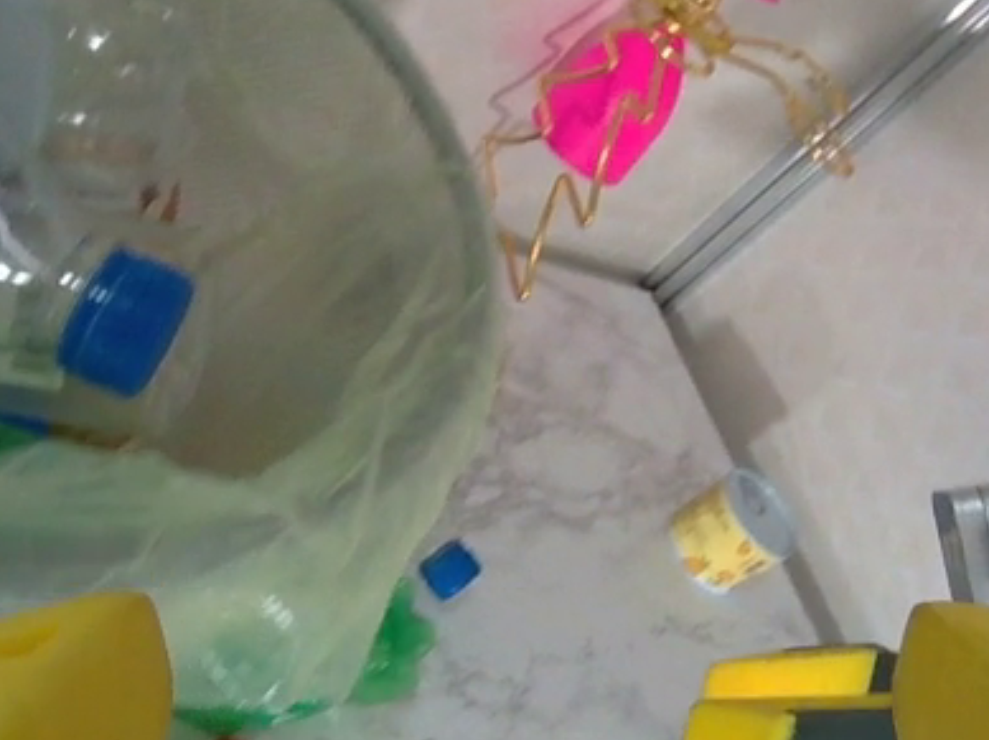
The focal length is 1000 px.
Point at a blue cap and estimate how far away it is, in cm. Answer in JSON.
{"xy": [123, 329], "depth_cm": 22.7}
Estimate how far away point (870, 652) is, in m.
0.354
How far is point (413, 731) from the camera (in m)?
0.506
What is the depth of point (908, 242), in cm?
86.4
